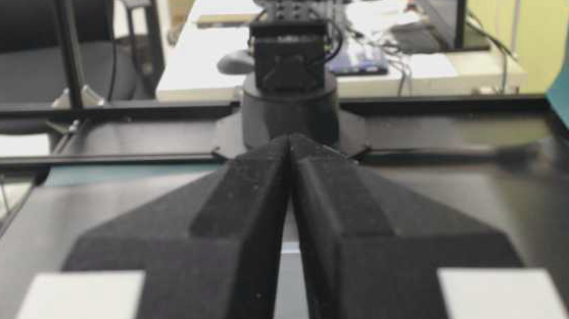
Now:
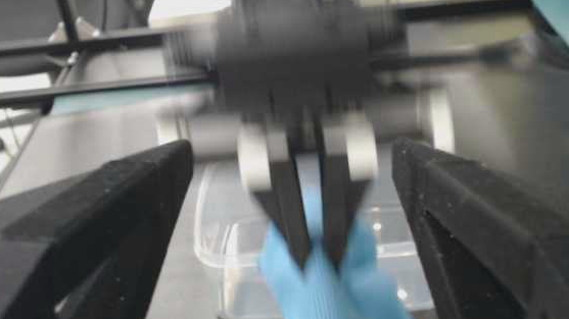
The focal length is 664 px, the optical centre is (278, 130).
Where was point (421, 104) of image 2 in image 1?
moved
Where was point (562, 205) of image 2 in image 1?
on the gripper
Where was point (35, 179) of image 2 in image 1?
[19, 256]
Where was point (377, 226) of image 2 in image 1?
out of view
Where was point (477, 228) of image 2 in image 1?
on the gripper
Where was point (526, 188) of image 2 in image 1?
on the gripper
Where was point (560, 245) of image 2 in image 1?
on the gripper
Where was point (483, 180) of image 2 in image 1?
on the gripper
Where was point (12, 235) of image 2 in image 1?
on the gripper
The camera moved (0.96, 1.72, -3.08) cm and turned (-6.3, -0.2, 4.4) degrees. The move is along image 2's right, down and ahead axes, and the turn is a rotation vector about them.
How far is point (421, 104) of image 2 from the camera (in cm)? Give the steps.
Same point in image 1: it moved, so can't triangulate
Depth ≈ 28.8 cm
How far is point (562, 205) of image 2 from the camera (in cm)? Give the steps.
Same point in image 1: it moves with the camera, so can't triangulate
Depth ≈ 9.8 cm
